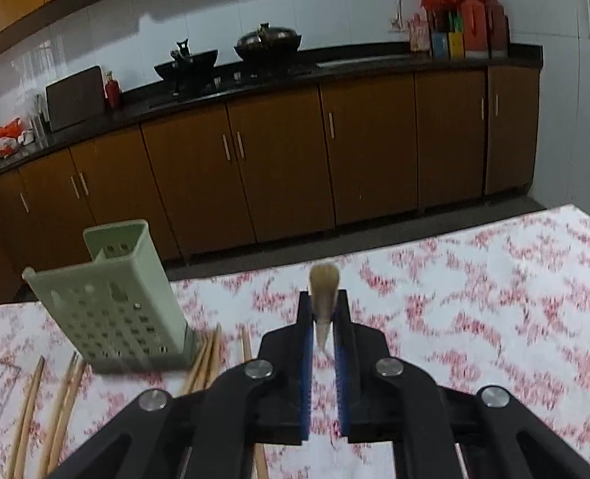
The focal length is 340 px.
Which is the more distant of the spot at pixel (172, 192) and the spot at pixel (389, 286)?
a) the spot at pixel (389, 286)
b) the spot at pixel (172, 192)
b)
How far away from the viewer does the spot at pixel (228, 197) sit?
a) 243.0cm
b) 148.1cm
b)
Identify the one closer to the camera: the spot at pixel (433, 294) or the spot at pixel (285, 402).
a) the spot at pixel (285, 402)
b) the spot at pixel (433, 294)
a)
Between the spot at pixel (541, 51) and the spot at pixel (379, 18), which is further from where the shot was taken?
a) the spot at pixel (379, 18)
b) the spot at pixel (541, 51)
a)
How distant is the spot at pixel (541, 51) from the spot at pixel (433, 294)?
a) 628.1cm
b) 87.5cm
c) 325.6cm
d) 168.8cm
d)
